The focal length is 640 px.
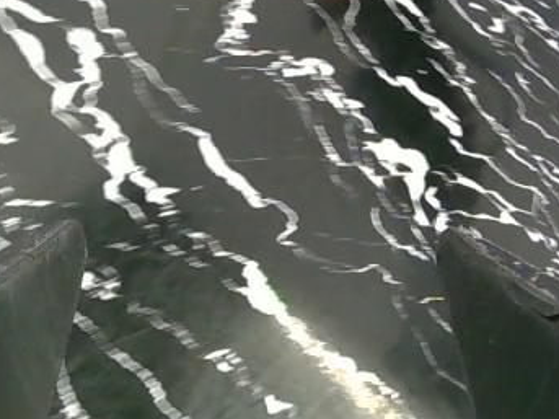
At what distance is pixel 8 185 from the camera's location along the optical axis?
293 millimetres

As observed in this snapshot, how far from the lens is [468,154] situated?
0.403 metres

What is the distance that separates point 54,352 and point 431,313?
25.2cm

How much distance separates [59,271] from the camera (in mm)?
132

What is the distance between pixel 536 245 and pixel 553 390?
32.2 centimetres

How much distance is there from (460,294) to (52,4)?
0.291 metres

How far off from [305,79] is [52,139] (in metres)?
0.152

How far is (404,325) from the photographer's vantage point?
0.339 metres

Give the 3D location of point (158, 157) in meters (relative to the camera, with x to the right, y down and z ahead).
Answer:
(-0.062, -0.027, 0.326)

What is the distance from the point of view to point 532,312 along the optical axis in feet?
0.325

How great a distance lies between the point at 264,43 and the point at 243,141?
0.071 metres

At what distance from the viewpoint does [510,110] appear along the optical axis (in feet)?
1.418

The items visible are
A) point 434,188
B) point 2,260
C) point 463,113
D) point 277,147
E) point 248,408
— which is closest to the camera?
point 2,260

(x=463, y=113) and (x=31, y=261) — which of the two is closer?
(x=31, y=261)

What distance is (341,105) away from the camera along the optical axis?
381 mm

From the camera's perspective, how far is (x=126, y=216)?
1.011ft

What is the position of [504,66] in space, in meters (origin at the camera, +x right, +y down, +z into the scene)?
(0.160, -0.102, 0.448)

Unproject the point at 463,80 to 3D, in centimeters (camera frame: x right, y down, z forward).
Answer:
(12.5, -8.8, 42.8)

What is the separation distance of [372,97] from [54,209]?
0.202 metres

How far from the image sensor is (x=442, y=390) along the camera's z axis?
33.2 centimetres

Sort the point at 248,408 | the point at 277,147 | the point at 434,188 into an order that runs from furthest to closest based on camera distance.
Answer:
the point at 434,188
the point at 277,147
the point at 248,408

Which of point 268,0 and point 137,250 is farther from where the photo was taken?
point 268,0
